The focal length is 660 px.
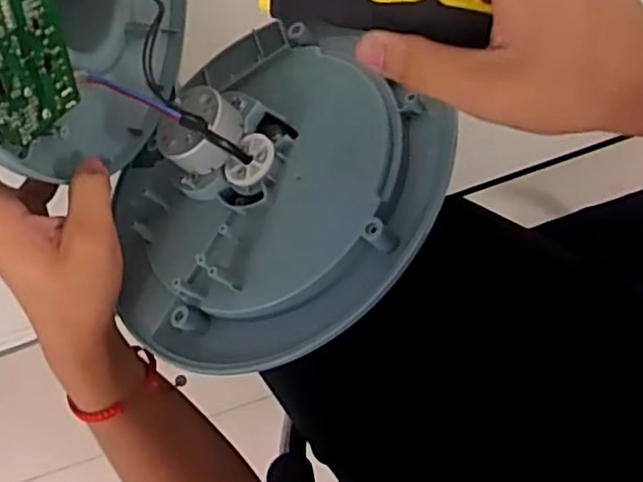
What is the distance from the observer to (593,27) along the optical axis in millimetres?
240

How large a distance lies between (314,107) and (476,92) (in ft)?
0.50

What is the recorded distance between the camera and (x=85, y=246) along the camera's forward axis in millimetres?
353

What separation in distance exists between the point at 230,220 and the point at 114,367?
11.1 centimetres

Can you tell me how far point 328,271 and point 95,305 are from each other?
136 mm

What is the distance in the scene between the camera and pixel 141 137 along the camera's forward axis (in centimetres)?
44.1

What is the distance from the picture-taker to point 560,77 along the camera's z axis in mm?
245

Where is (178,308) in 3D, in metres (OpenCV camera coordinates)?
(-0.080, 0.038, 0.373)

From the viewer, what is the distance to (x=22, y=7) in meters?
0.32

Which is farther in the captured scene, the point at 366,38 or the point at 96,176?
the point at 96,176

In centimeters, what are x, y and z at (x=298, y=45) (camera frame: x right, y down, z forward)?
(-1.5, -12.4, 41.7)

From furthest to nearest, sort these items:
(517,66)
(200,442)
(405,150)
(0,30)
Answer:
1. (200,442)
2. (405,150)
3. (0,30)
4. (517,66)

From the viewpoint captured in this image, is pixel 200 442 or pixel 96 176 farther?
pixel 200 442

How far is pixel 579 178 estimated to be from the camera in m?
1.04

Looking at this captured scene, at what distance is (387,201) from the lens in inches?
13.63

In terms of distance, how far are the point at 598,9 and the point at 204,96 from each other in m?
0.22

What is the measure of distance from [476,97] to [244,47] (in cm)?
24.8

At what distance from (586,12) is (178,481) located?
1.169ft

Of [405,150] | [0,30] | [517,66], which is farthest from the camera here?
[405,150]

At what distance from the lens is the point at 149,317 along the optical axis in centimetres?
39.0

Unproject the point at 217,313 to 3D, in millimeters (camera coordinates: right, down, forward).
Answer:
(-59, 41, 373)

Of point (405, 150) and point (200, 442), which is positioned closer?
point (405, 150)

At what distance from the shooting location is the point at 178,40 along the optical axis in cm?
47.2
